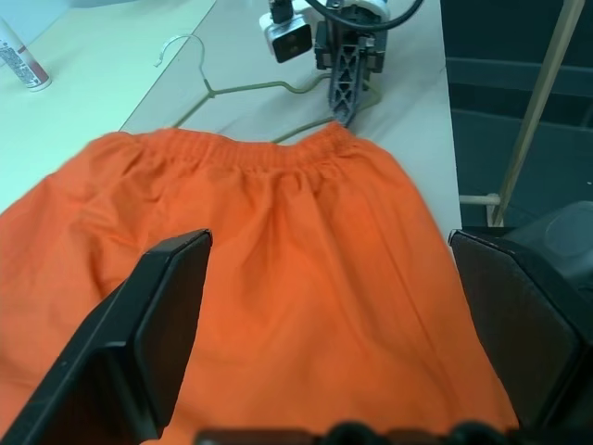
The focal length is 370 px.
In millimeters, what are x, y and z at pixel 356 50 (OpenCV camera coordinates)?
(55, -154, 325)

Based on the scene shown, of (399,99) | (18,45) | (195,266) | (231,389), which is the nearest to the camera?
(195,266)

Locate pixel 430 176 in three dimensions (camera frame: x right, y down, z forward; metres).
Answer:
(0.112, -0.038, 0.300)

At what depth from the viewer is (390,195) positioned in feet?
0.93

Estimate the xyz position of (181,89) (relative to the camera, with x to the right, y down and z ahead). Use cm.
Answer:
(-15.0, -17.8, 48.7)

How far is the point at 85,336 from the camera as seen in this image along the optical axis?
62 mm

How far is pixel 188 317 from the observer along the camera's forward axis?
0.08 m

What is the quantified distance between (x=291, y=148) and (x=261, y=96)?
0.14 metres

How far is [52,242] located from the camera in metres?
0.33

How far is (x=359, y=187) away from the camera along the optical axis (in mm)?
295

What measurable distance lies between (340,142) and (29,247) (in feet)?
0.96

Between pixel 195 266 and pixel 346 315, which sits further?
pixel 346 315

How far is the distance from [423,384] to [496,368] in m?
0.14

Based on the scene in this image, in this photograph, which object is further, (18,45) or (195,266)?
(18,45)

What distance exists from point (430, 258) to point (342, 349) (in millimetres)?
86

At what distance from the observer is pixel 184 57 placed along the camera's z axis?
0.55 m

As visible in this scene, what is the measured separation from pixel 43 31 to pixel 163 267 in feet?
2.99

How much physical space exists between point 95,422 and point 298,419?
16.3 cm

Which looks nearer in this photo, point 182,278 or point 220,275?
point 182,278

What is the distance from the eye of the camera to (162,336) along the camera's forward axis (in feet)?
0.23

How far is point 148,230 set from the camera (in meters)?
0.31

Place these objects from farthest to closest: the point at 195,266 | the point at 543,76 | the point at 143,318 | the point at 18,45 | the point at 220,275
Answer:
the point at 543,76 → the point at 18,45 → the point at 220,275 → the point at 195,266 → the point at 143,318

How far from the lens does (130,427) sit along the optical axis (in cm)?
6.7
